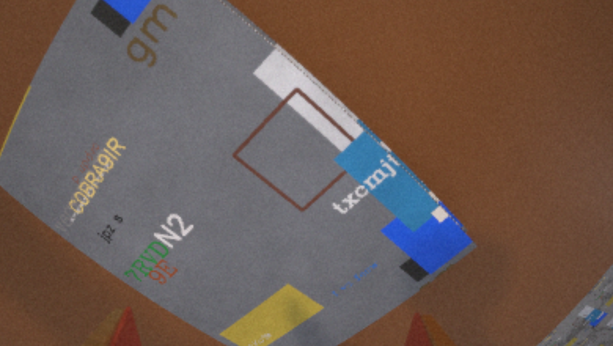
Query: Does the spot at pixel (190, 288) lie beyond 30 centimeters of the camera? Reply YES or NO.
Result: NO.
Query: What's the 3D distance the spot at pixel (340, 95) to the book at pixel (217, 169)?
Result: 6.3 centimeters.
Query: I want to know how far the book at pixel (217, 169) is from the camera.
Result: 16.6 centimeters.
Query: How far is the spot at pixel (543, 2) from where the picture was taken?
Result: 15.0 centimeters.
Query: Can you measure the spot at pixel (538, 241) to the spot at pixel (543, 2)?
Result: 14.1 centimeters.
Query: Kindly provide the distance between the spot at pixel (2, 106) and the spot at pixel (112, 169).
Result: 8.0 centimeters.
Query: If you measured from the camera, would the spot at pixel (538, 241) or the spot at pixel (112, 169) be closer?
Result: The spot at pixel (112, 169).
